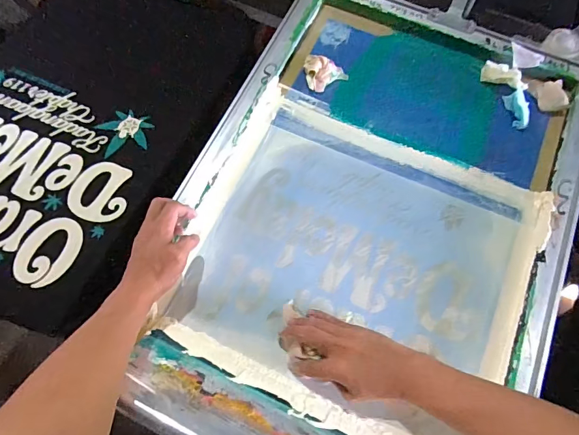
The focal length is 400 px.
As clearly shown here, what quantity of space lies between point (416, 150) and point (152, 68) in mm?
476

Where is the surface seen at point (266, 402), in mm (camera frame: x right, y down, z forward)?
(-27, 218, 467)

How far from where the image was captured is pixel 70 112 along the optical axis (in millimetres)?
680

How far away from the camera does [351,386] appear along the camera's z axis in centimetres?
45.3

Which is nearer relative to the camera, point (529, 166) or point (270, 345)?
point (270, 345)

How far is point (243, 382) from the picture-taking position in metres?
0.482

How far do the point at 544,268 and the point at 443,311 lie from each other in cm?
14.8

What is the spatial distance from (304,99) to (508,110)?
336mm

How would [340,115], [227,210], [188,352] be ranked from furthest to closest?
[340,115]
[227,210]
[188,352]

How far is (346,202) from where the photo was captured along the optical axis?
1.980ft

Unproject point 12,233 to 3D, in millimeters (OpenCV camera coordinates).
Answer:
(-410, 24, 585)

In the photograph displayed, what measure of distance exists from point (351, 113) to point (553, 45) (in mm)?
442

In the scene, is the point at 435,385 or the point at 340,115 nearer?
the point at 435,385

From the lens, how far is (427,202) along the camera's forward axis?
23.82 inches

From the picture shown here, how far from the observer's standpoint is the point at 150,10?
0.767 meters

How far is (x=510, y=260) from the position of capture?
572mm

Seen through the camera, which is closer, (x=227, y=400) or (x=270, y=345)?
(x=227, y=400)

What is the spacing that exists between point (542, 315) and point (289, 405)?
34.8 cm

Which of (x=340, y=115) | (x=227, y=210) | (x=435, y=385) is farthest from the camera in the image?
(x=340, y=115)

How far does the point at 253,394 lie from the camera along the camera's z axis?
47.0 cm

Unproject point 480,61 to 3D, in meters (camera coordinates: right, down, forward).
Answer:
(0.333, -0.272, 0.690)

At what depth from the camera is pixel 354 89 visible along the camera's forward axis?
26.43 inches

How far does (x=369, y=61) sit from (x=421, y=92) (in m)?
0.106
